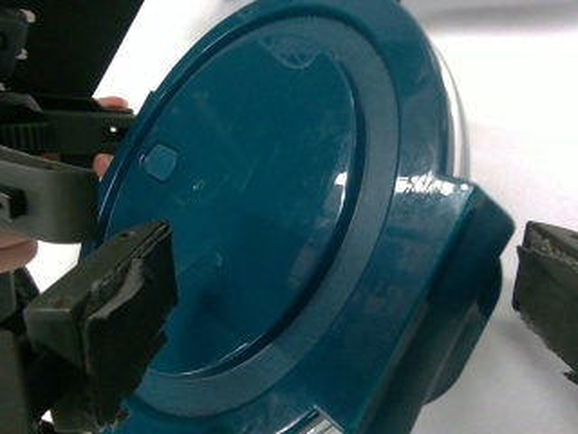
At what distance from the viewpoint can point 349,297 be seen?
0.249ft

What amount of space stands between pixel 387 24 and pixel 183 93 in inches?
3.05

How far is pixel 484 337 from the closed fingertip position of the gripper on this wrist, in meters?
0.057

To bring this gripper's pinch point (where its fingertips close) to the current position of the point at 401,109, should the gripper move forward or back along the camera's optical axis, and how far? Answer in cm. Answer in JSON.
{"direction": "back", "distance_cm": 2.9}

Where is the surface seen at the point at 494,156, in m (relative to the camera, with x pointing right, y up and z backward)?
(0.074, 0.022, -0.137)

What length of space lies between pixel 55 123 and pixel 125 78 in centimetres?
23.4

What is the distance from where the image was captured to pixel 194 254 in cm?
9.7

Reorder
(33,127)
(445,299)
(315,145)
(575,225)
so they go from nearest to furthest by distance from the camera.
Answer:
(445,299) → (315,145) → (575,225) → (33,127)

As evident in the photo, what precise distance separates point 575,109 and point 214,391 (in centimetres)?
14.0

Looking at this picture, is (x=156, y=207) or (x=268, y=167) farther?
(x=156, y=207)

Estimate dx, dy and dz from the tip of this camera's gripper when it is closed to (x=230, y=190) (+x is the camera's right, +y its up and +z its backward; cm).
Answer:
(-3.1, 1.4, 0.3)

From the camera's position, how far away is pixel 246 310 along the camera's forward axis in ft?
0.299

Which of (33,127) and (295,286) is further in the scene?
(33,127)

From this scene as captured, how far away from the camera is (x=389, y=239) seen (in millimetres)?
74

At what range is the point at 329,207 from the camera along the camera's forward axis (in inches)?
3.32

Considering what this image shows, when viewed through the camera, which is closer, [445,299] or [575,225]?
[445,299]

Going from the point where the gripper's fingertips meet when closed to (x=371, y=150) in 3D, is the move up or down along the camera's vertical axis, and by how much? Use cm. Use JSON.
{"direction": "up", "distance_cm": 2.1}

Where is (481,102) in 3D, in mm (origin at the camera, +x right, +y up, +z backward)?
(74, 44, -147)

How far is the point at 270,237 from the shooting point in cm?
9.4

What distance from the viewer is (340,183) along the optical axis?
0.277 feet

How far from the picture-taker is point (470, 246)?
0.067m

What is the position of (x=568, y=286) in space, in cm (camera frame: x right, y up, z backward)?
(5.3, -1.3, -7.1)

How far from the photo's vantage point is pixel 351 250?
80 millimetres

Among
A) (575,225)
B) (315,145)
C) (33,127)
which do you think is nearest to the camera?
(315,145)

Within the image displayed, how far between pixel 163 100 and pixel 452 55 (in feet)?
0.393

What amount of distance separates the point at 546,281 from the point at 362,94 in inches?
2.22

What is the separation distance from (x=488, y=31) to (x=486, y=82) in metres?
0.025
